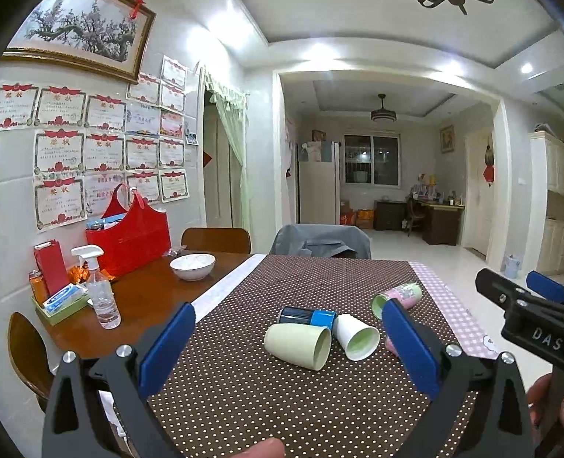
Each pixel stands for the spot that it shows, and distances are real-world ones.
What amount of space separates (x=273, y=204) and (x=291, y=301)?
206.3cm

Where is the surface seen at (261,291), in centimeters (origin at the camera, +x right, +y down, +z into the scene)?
(-6.0, 18.5, 65.1)

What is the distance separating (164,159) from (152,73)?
58.5 cm

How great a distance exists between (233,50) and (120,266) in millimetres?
2405

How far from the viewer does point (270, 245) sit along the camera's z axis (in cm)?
270.7

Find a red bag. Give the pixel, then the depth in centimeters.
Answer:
(129,235), 79.5 centimeters

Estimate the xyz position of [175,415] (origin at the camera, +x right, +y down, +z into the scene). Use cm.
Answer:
(-16.3, 27.5, 22.4)

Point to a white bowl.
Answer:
(193,266)

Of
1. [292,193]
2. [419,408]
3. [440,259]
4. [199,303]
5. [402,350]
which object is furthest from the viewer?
[292,193]

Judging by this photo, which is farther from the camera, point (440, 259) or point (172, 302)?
point (440, 259)

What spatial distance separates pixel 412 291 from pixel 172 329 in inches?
21.78

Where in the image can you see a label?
(398,296)

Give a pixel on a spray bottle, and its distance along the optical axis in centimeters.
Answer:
(100, 290), 41.4 centimeters

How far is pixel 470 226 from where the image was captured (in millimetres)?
3036

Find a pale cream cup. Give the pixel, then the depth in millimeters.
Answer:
(299, 345), 330 millimeters

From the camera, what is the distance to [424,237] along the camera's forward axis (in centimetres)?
366.5

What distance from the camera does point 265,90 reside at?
7.753ft

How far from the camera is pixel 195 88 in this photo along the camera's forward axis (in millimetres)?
1446

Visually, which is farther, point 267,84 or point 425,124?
point 425,124

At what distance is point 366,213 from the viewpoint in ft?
15.79

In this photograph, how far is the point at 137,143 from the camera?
1.01 meters

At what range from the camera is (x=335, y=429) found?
0.21 metres
